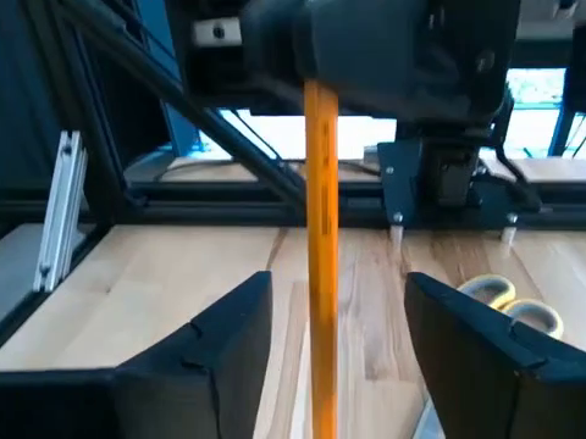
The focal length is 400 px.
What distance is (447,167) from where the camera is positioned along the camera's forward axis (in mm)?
365

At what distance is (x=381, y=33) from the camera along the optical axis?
84mm

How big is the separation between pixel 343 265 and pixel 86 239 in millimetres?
271

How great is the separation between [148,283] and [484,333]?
332mm

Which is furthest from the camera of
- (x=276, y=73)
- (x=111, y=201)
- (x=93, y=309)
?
(x=111, y=201)

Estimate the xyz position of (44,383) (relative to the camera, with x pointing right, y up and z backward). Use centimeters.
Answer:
(-2.2, -1.4, -3.5)

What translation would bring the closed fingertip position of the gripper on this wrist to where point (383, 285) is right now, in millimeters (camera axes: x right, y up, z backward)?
(62, -37, -222)

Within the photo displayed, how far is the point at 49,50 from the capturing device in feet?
1.149

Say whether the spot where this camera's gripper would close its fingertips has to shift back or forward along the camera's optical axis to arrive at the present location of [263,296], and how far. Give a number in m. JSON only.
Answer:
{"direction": "back", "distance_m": 0.020}

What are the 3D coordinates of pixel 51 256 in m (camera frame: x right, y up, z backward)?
(-0.222, -0.034, -0.371)

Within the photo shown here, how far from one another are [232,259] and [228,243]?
27mm

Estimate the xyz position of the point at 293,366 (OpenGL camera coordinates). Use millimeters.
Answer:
(1, -100, -269)

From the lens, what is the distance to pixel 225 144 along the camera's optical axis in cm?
37.5

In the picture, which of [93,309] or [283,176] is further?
[283,176]

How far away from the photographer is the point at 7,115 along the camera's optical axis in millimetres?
1831

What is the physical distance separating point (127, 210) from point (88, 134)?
8.7cm

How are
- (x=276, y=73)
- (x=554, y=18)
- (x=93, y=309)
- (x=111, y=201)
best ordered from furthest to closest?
(x=111, y=201)
(x=93, y=309)
(x=554, y=18)
(x=276, y=73)

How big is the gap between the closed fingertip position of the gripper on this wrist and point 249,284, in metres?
0.028

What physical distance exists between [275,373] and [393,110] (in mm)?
216

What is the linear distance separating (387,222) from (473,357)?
33.1 cm

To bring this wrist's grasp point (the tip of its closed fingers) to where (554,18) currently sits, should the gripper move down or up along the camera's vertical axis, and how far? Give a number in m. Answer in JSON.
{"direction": "up", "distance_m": 0.077}

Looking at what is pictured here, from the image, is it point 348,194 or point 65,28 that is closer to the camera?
point 65,28

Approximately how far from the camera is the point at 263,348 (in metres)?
0.091

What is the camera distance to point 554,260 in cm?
34.2

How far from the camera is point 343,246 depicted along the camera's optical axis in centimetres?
38.2

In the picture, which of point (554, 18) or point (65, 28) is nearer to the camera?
point (554, 18)

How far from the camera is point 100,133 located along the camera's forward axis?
39.1 centimetres
